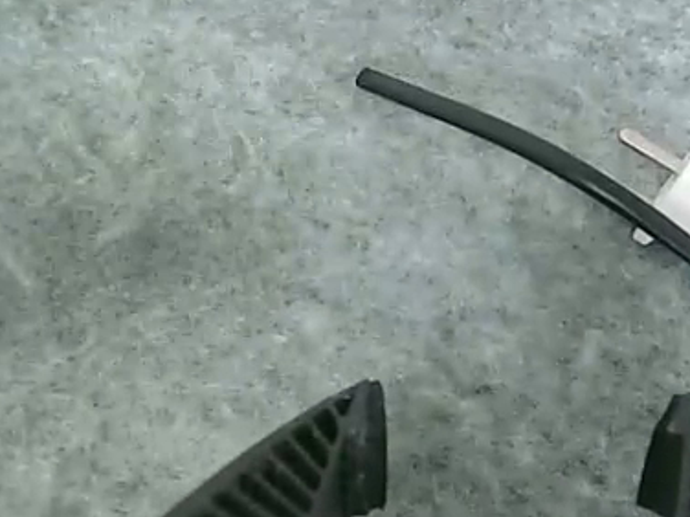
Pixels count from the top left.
<question>what's the gap in depth from the surface at (116, 400) to the surface at (250, 88)</question>
<answer>33 millimetres</answer>
<question>In this image, which is closer: the surface at (287, 299) or the surface at (318, 429)?</question>
<answer>the surface at (318, 429)</answer>
<question>Estimate how far from the lens the surface at (50, 455) is.</question>
<answer>162 millimetres</answer>
<question>Estimate the distance from the camera to the worktop located at (129, 112).</question>
<answer>196 millimetres</answer>
